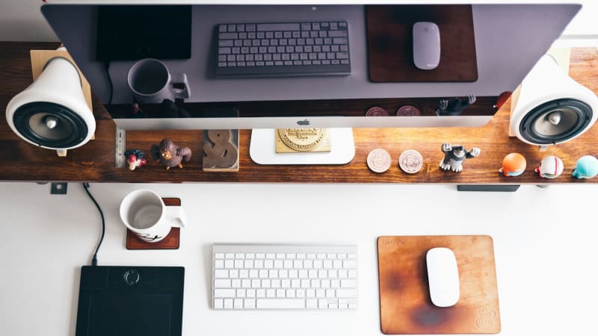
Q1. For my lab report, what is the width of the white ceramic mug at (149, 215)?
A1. 3.5 in

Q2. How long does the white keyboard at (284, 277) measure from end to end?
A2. 10.5 in

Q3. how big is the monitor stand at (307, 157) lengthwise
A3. 7.6 in

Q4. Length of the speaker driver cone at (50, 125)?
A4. 4.9 in

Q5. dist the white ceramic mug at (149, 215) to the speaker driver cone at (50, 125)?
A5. 10.6 in

